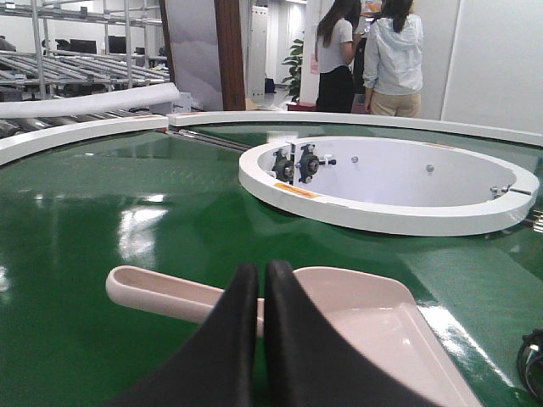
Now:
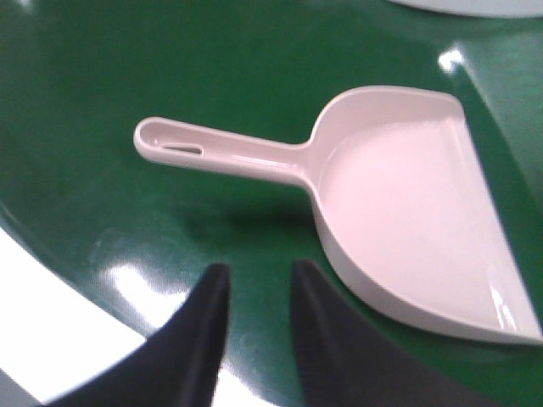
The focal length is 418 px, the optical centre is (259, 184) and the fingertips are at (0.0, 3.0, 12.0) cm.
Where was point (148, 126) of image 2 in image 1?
[120, 272]
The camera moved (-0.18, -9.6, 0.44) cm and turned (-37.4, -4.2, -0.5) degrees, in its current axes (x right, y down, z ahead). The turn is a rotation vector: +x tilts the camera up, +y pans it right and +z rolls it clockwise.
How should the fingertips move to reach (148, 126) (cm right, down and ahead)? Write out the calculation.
Match in image 1: (120, 272)
Lens distortion: small
With the camera's turn undone = (120, 272) rotated by (37.4, 4.2, 0.5) degrees = (145, -16)
Disparity in y = -16 − 126 = -142 px
Pixels from centre = -16 − 184 = -200 px
Depth = (focal length × move down − pixels from centre × move ahead) / disparity = (418 × (-9.6) − (-200) × 0.44) / (-142) = (-4012.8 − (-88)) / (-142) = -3924.8 / (-142) = 27.6 cm
Right of the camera = (x − centre x) × depth / focal length = (148 − 259) × 27.6 / 418 = -7.3 cm
Down from the camera = (y − centre y) × depth / focal length = (126 − 184) × 27.6 / 418 = -3.8 cm
Offset = (right, down, depth) − fingertips = (-7.3, -3.8, 27.6) − (0.0, 3.0, 12.0) = (-7.3, -6.8, 15.6) cm
Between the fingers? no
